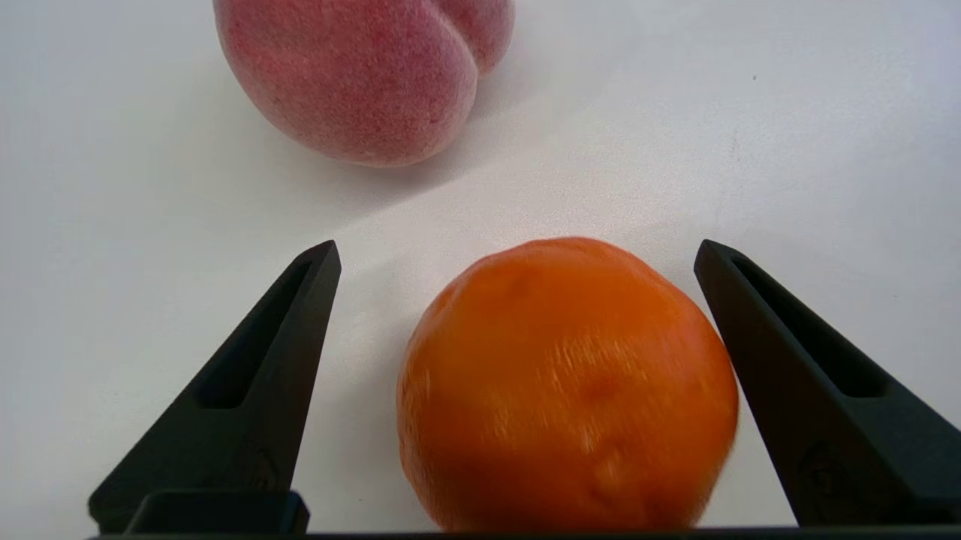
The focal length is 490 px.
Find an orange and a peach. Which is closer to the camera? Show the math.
Orange: pixel (568, 388), depth ≈ 7.2 cm
Peach: pixel (358, 70), depth ≈ 10.0 cm
Comparison: 7.2 < 10.0
Answer: orange
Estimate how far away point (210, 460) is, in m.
0.065
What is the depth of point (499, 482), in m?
0.072
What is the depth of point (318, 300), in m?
0.107
